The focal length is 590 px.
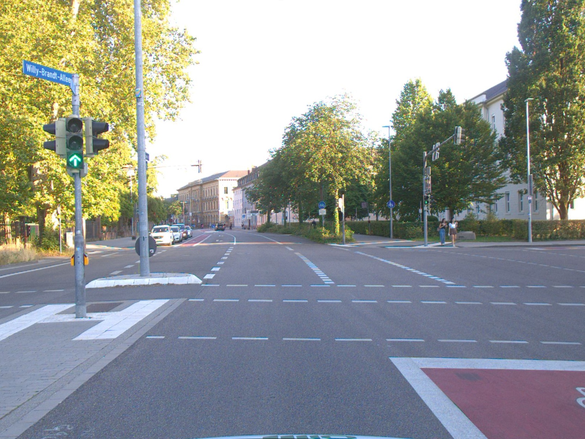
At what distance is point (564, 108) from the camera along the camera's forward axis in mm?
39320

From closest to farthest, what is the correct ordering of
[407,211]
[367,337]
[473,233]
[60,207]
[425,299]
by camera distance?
1. [367,337]
2. [425,299]
3. [60,207]
4. [473,233]
5. [407,211]

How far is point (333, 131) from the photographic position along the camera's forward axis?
44.5 meters

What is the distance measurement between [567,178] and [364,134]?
14.6 m

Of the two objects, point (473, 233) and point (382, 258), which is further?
point (473, 233)

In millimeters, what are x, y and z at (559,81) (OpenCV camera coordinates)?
(17610, -8691, 39302)

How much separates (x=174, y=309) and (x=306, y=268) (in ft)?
33.2

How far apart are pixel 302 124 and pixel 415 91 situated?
12013mm

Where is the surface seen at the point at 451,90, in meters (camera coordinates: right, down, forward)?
(12.82, -9.86, 47.79)

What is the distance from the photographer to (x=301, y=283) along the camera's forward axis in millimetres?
15580

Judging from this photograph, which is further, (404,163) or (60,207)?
(404,163)

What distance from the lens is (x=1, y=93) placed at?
2442cm

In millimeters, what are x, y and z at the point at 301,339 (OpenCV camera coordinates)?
(116, 1536, 7942)

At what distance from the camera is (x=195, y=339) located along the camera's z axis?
7.84 meters

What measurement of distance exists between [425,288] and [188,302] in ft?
19.6

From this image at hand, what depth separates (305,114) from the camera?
172ft

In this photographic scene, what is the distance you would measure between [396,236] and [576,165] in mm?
14005

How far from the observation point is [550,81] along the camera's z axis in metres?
39.6

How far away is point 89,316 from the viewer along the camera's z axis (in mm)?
9811

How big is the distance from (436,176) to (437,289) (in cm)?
3176

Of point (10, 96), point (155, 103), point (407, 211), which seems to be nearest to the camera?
point (10, 96)

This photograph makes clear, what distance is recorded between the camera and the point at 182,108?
4180 centimetres

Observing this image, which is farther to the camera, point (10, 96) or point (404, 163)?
point (404, 163)
